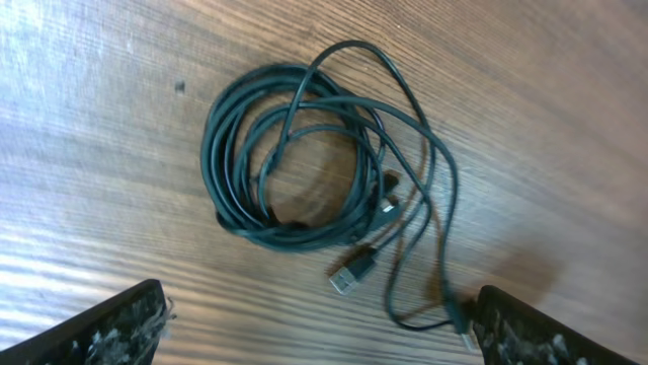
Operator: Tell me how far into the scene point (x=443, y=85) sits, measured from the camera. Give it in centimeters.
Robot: roughly 21.2 centimeters
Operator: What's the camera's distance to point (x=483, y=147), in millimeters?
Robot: roughly 232 millimeters
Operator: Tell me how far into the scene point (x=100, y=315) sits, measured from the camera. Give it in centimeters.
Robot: roughly 6.9 centimeters
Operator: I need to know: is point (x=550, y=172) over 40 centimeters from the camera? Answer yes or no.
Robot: no
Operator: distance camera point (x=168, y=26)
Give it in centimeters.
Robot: roughly 15.6 centimeters
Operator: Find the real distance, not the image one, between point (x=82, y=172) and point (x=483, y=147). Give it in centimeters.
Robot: roughly 24.2 centimeters
